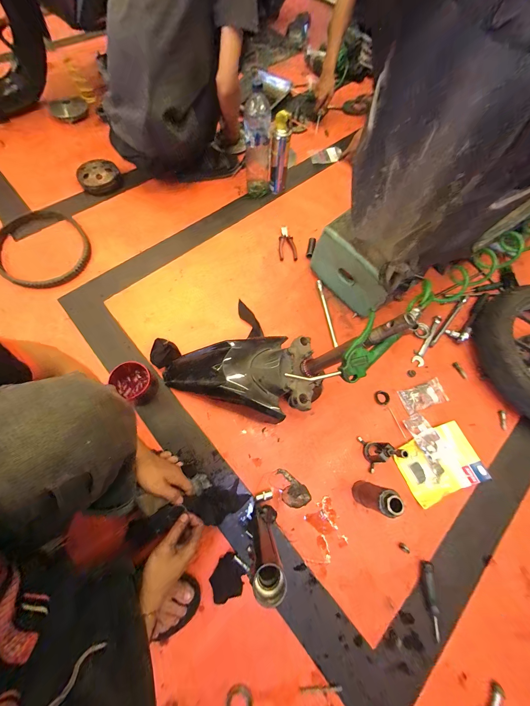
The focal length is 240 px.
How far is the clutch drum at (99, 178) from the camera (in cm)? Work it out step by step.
Edges: (76, 177), (123, 177)
True size across the view ≈ 18.0 cm
Size in pixels = 123 - 76 = 47 px
Depth = focal length * true size / size in pixels = 240 * 18.0 / 47 = 91.9 cm
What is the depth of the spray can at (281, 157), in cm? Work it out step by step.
Edges: (283, 109), (275, 195)
True size across the view ≈ 31.2 cm
Size in pixels = sqrt((283 - 275)^2 + (195 - 109)^2) = 86 px
Depth = focal length * true size / size in pixels = 240 * 31.2 / 86 = 87.1 cm
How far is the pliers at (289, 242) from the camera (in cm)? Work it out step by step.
Edges: (282, 226), (295, 261)
True size across the view ≈ 13.4 cm
Size in pixels = sqrt((295 - 282)^2 + (261 - 226)^2) = 37 px
Depth = focal length * true size / size in pixels = 240 * 13.4 / 37 = 86.9 cm
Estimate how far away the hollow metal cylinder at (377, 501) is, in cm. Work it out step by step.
Edges: (352, 486), (404, 509)
True size across the view ≈ 12.4 cm
Size in pixels = sqrt((404 - 352)^2 + (509 - 486)^2) = 57 px
Depth = focal length * true size / size in pixels = 240 * 12.4 / 57 = 52.2 cm
